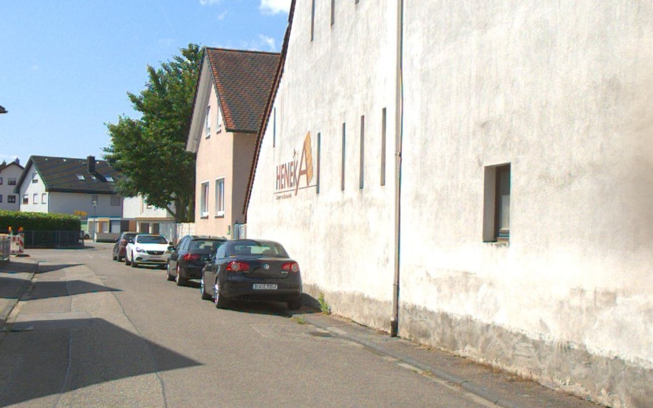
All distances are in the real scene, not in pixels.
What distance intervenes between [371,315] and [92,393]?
7979 mm

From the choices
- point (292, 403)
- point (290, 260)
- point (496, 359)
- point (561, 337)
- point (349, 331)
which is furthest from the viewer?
point (290, 260)

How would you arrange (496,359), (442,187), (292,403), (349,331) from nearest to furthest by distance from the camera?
(292,403) → (496,359) → (442,187) → (349,331)

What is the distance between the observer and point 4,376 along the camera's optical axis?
10070 millimetres

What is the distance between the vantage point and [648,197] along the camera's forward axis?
336 inches

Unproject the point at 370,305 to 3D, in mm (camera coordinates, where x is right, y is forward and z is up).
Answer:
(750, 16236, -1672)

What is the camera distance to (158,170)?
4879 centimetres

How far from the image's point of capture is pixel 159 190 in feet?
169

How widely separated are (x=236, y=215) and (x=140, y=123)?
1899 centimetres

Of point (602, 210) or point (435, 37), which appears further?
point (435, 37)

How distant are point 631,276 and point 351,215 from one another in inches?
359

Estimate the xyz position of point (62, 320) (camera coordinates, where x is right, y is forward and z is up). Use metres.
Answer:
(-4.63, 16.11, -1.94)

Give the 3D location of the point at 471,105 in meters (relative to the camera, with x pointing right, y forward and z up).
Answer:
(1.87, 12.31, 1.21)

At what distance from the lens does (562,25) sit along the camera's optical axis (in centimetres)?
1009

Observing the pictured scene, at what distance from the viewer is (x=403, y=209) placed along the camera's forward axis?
48.3ft

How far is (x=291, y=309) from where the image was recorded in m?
19.3

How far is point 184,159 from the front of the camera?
161 feet

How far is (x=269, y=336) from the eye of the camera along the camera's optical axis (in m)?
14.2

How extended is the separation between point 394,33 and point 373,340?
4.76m

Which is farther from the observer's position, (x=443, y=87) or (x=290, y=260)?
(x=290, y=260)

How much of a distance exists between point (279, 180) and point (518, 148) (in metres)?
13.5

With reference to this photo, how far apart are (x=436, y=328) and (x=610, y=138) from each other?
189 inches

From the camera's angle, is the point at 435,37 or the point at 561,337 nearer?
the point at 561,337
